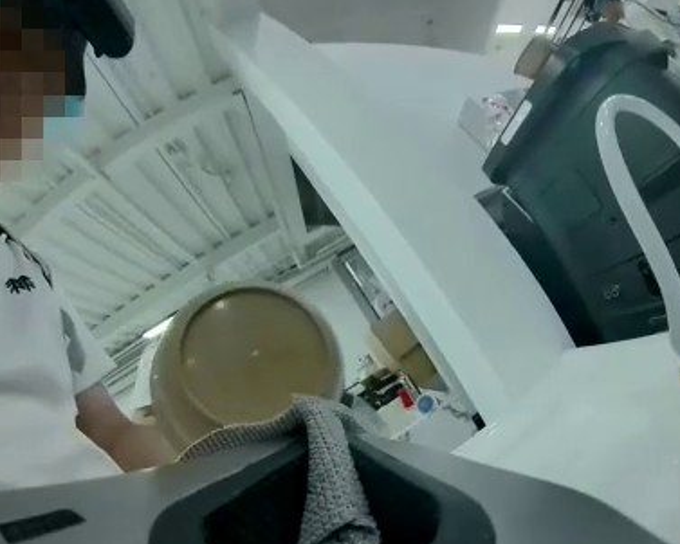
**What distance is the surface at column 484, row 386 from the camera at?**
58.4 cm, roughly.

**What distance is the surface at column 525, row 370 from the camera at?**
52.4 cm, roughly.

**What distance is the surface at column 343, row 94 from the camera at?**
80.7 cm, roughly.

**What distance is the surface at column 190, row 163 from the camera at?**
188.1 cm, roughly.

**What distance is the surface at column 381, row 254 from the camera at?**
81.4 cm, roughly.

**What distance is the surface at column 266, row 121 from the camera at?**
171.4 cm, roughly.

